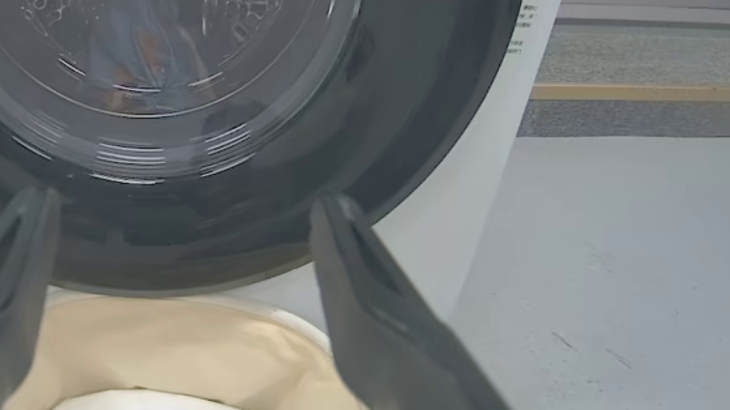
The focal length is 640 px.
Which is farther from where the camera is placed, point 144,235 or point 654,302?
point 654,302

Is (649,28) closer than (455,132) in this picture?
No

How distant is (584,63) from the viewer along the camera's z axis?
1.402m

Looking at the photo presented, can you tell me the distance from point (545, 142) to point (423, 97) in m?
0.938

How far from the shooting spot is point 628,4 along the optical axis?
1.611 meters

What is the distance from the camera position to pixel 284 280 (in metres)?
0.561

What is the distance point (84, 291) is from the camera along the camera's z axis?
0.484 meters

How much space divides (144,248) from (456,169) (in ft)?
0.837

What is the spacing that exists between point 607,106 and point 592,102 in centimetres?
3.9

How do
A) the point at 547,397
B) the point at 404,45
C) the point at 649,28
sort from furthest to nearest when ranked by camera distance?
1. the point at 649,28
2. the point at 547,397
3. the point at 404,45

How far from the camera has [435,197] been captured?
55.7 centimetres

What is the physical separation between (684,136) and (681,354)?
26.20 inches

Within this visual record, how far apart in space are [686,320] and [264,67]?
0.764 metres

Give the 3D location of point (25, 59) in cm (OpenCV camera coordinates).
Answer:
(-24.7, -10.6, 42.5)

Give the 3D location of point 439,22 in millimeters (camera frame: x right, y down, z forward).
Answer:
(47, -116, 421)

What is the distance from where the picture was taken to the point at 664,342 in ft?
3.108

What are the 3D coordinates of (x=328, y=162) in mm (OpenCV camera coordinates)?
(-26, -31, 478)

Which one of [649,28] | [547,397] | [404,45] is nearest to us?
[404,45]

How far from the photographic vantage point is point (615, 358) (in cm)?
90.1

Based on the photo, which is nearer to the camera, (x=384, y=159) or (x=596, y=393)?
(x=384, y=159)

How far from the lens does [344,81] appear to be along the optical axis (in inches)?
17.84

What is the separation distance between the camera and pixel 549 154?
1.296m

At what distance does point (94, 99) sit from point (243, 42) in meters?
0.124
